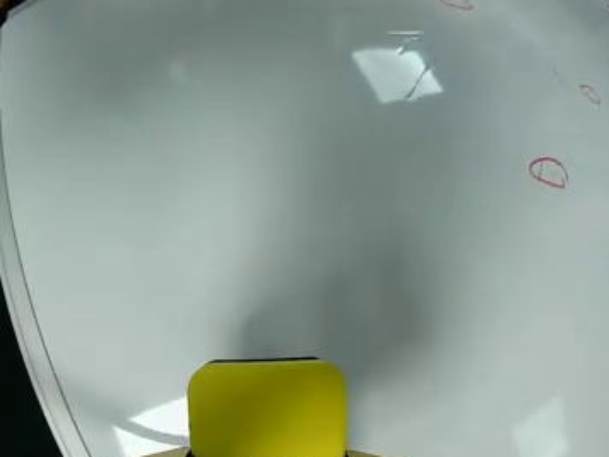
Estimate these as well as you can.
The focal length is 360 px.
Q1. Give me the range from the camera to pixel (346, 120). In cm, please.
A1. I'd estimate 20.1 cm.

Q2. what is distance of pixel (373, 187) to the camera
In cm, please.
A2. Roughly 19.2 cm from the viewpoint.

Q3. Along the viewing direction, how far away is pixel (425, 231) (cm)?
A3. It's about 19.0 cm away.

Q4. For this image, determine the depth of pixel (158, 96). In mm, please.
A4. The camera is 191 mm from pixel (158, 96).

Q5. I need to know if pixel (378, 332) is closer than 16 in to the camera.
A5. yes

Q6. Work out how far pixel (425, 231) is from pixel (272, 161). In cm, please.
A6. The distance is about 8.9 cm.

